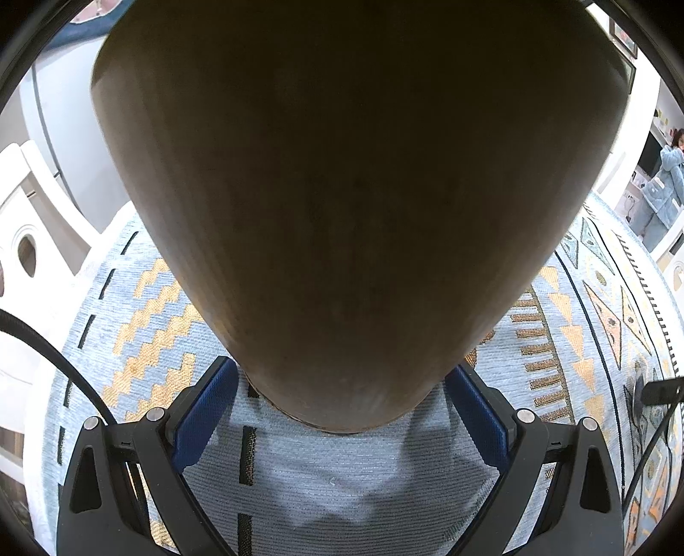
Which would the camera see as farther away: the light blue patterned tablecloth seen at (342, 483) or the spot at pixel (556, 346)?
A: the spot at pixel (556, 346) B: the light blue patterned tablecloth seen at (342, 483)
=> A
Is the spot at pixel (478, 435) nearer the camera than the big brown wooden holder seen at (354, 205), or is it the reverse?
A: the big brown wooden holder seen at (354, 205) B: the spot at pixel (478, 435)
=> A
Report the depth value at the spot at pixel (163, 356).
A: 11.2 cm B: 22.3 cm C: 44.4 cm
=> A
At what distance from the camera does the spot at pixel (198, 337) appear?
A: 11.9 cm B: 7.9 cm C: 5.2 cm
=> A
